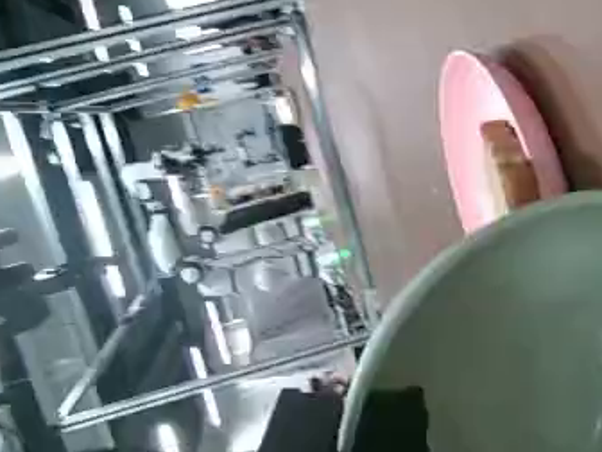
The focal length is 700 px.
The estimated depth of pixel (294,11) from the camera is 180 centimeters.
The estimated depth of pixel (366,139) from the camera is 123 centimeters.
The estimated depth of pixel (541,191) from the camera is 36 centimeters.
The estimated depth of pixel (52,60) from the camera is 187 centimeters.
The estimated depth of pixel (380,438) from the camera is 12 centimeters.
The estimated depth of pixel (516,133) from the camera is 41 centimeters.
